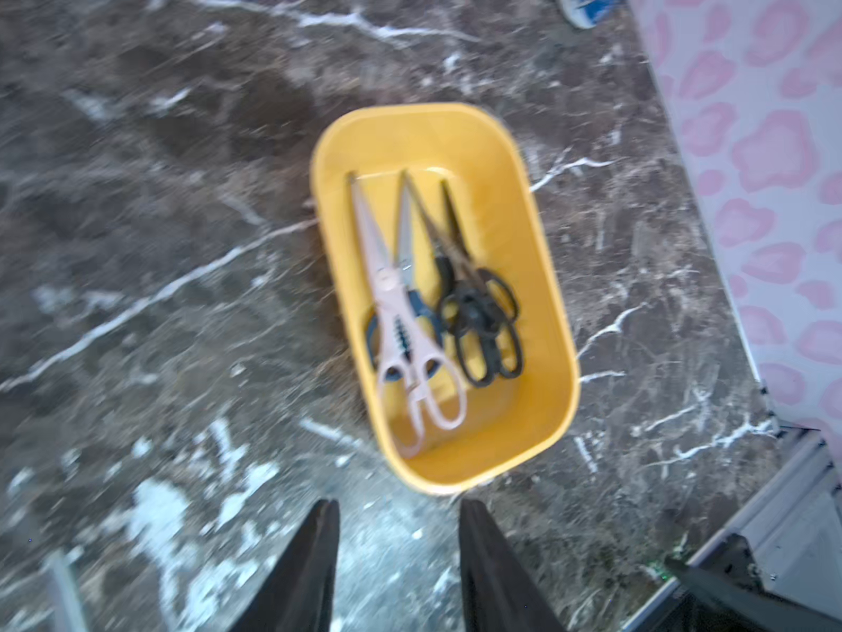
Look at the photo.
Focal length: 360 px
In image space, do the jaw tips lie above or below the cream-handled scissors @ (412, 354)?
Below
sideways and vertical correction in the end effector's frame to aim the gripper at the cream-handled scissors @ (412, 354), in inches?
0.4 inches to the right / 2.4 inches down
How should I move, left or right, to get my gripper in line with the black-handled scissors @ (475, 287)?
Right
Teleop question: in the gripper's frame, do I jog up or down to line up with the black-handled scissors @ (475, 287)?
Down
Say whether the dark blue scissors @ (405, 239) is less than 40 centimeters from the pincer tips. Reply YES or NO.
YES
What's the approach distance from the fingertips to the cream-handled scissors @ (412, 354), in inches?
6.7 inches
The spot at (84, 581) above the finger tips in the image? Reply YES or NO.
NO
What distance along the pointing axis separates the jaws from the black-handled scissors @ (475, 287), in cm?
21.3 centimeters
